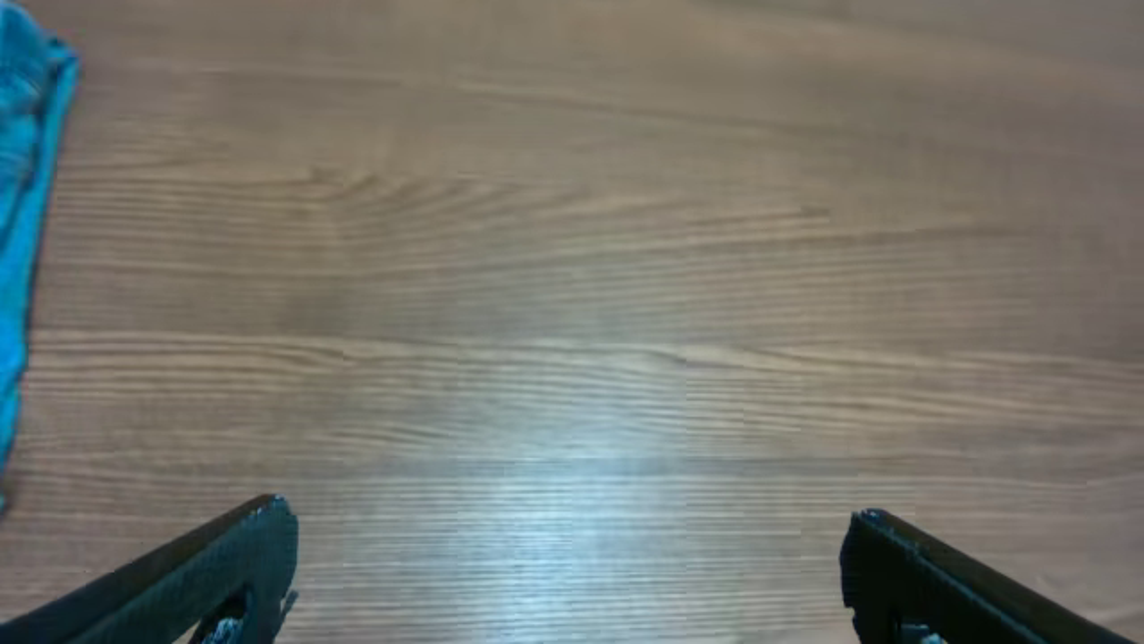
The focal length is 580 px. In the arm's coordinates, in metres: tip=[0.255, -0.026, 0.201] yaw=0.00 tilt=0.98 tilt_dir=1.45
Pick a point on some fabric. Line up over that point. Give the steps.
Fabric: pixel (38, 61)
Going straight down, the gripper lands at: (485, 605)
Offset right in the image ≈ -0.283 m
Offset up in the image ≈ 0.273 m
Image right, in the arm's axes = (cos(yaw), sin(yaw)) = (cos(0.00), sin(0.00)) = (1.000, 0.000)
Image up, in the arm's axes = (-sin(yaw), cos(yaw)) = (0.000, 1.000)
Move = offset right · image right + offset up · image up = -0.283 · (1.000, 0.000) + 0.273 · (0.000, 1.000) = (-0.283, 0.273) m
New position = tip + move = (0.255, -0.026) + (-0.283, 0.273) = (-0.028, 0.247) m
Distance to move = √((-0.283)² + 0.273²) = 0.393 m
Lined up before moving (within 0.02 m)? 0.393 ≥ 0.02, so no
